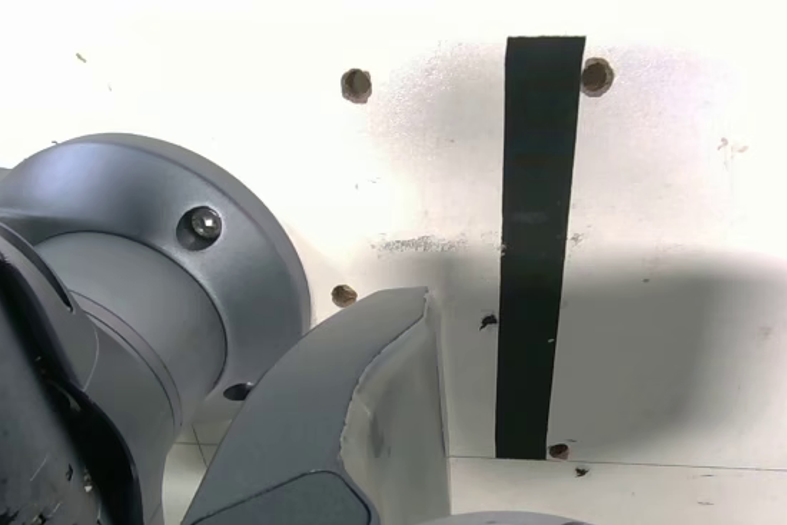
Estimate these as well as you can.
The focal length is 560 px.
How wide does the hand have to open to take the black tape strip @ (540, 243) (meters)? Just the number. 0.020
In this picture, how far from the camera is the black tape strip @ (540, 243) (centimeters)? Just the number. 17.5
